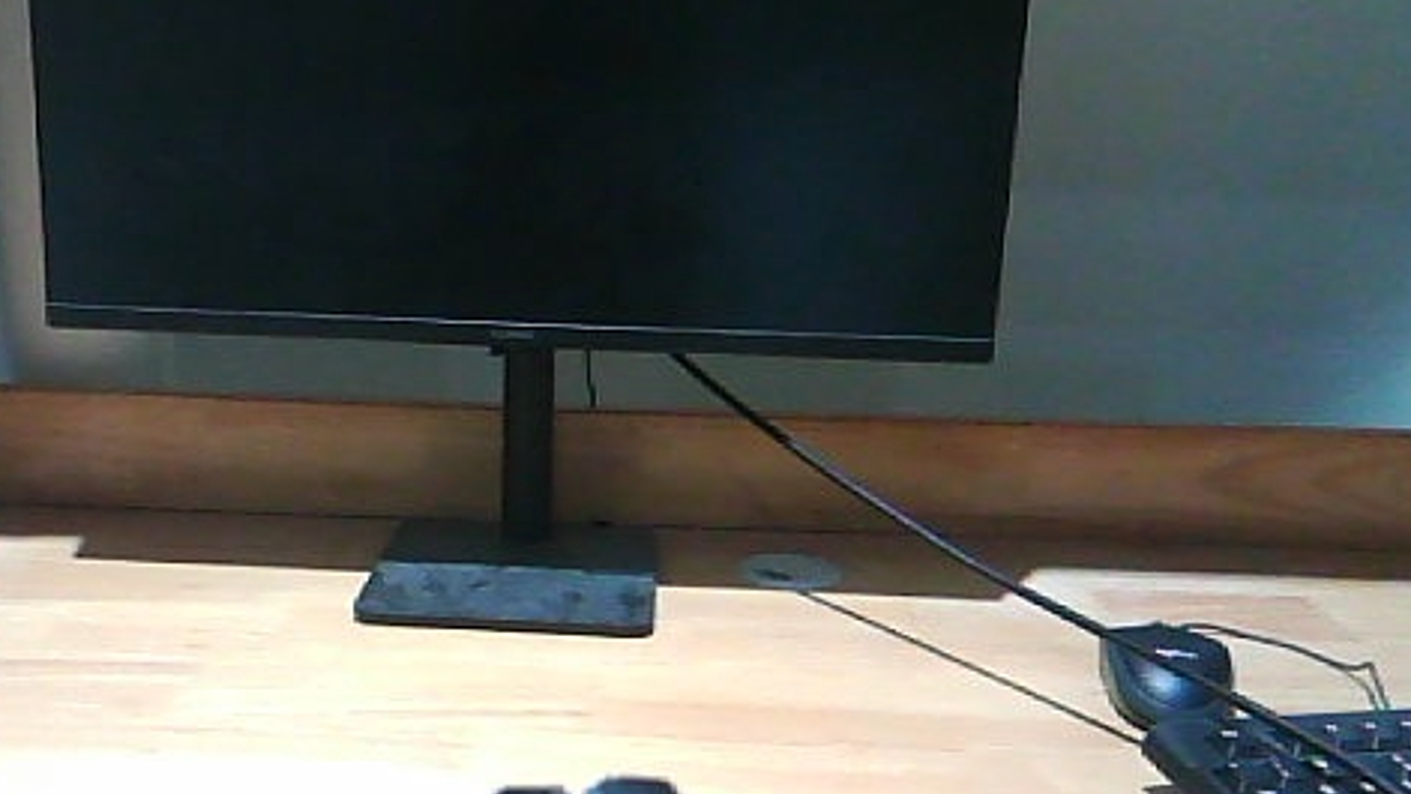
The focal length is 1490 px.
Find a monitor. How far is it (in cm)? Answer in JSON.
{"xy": [522, 109], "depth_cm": 83.2}
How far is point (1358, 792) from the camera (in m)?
0.62
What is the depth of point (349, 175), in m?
0.84
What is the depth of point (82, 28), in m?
0.81
